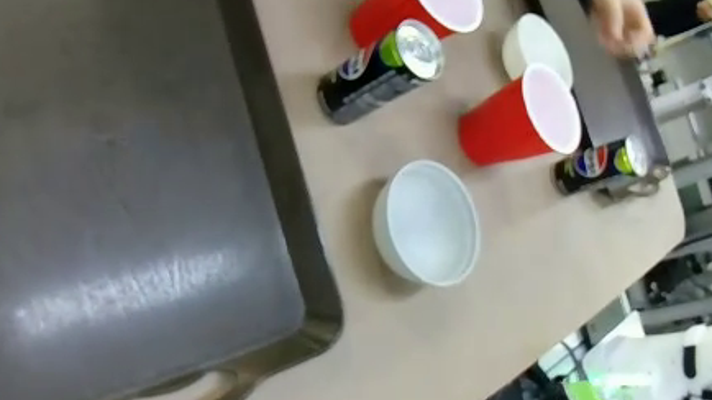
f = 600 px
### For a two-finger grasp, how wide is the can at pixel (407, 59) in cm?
4.7 centimetres

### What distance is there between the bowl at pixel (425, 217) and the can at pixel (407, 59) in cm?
15.8 centimetres

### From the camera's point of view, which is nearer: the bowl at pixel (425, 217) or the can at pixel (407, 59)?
the can

